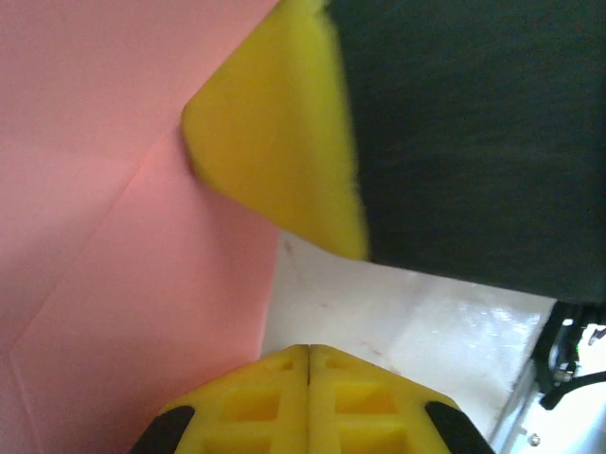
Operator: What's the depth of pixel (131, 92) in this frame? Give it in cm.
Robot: 6.6 cm from the camera.
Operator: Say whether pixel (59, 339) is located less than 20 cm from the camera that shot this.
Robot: yes
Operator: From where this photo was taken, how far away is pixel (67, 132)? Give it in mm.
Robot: 61 mm or so.
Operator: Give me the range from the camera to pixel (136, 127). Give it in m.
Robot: It's about 0.067 m away.
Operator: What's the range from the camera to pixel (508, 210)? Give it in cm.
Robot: It's roughly 4.5 cm from the lens.
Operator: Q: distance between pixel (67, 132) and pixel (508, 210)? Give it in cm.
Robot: Around 6.7 cm.
